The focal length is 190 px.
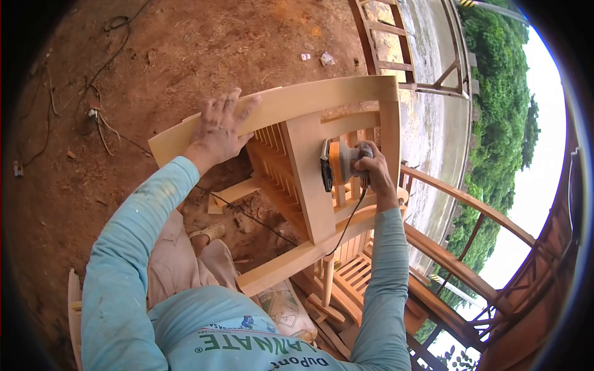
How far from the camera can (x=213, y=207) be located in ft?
3.983

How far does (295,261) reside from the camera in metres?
0.655

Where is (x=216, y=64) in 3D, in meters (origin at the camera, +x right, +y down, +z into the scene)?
(-0.456, -0.781, 0.869)

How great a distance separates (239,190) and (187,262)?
802 millimetres

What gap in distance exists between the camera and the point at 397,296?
306 mm

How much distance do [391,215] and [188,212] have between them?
1.198 metres

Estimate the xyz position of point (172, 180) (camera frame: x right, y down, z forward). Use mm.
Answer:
(-188, -23, 254)

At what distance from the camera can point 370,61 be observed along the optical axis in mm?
898

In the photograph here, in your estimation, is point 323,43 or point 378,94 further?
point 323,43

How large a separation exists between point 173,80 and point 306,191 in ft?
3.279

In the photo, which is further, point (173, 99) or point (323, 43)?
point (323, 43)

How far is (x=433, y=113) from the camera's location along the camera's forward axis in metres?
2.727

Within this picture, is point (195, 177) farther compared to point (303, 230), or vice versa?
point (303, 230)

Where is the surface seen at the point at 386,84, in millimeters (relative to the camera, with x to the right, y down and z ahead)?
(262, -312, 423)

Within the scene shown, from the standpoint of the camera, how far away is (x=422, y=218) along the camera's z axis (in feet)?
13.438

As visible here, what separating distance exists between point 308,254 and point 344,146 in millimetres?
411

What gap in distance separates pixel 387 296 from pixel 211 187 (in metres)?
1.153

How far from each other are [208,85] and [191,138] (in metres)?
0.852

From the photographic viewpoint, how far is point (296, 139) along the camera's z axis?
0.468 metres

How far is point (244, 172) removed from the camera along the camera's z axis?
4.182ft

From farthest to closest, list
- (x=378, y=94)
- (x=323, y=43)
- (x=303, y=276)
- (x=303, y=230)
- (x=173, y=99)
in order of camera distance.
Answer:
1. (x=303, y=276)
2. (x=323, y=43)
3. (x=173, y=99)
4. (x=303, y=230)
5. (x=378, y=94)

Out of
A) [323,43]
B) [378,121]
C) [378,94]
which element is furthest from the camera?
[323,43]

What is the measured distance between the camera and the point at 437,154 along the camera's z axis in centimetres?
340.0
